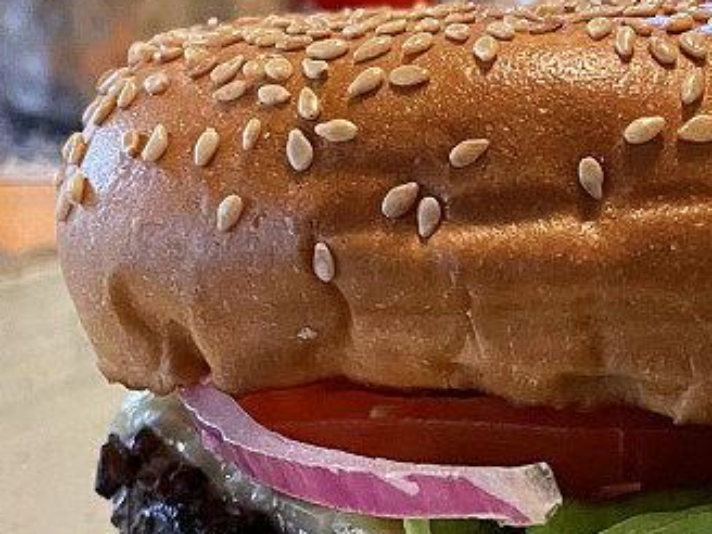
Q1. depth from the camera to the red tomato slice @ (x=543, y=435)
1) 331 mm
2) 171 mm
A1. 1)

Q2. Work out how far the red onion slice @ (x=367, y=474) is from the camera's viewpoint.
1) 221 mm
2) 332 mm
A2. 2)

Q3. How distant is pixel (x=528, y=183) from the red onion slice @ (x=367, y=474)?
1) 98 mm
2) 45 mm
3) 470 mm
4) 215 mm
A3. 2)

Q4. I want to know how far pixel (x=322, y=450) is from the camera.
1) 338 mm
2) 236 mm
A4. 1)

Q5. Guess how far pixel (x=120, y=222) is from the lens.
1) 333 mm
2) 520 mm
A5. 1)

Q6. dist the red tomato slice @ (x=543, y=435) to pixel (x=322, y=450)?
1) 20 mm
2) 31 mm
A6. 2)

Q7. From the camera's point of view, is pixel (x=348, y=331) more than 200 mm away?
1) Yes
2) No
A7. 1)

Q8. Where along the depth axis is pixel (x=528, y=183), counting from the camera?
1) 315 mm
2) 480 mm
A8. 1)

